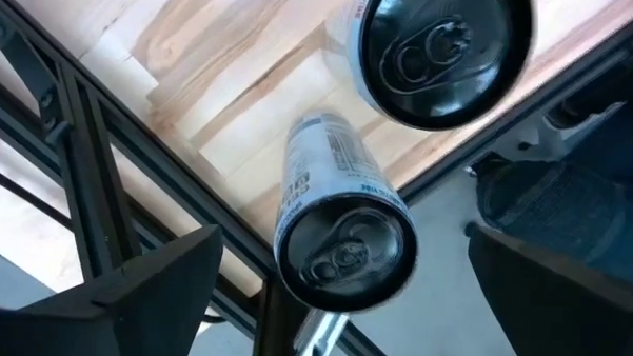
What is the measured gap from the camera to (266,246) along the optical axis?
1.024 feet

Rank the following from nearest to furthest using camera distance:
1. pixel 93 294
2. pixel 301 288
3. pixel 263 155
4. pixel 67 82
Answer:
pixel 93 294
pixel 301 288
pixel 67 82
pixel 263 155

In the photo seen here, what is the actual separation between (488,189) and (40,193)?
67.5 centimetres

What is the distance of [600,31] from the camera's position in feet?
0.84

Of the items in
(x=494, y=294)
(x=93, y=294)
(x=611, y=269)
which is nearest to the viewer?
(x=93, y=294)

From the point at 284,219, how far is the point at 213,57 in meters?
0.17

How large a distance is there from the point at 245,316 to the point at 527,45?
0.31 metres

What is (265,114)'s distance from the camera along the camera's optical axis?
0.880 feet

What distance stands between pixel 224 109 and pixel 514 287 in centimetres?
23.2

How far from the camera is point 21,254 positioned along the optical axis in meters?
0.31

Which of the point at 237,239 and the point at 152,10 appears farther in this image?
the point at 237,239

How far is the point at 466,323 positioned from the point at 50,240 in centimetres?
164.6

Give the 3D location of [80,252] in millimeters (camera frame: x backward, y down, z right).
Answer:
(-172, 38, -121)

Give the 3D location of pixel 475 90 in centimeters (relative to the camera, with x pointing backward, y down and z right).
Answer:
(-11.1, -2.9, 5.2)

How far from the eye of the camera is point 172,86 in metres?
0.26

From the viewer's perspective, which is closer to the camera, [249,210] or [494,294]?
[494,294]

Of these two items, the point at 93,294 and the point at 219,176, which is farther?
the point at 219,176

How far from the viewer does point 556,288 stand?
0.07m

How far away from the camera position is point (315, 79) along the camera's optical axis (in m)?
0.26

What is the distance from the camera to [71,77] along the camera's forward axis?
22.2 cm

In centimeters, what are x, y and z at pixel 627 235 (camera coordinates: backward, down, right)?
(-53.8, 9.1, 49.2)

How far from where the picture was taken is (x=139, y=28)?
0.24 meters

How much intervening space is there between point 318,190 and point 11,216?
312mm
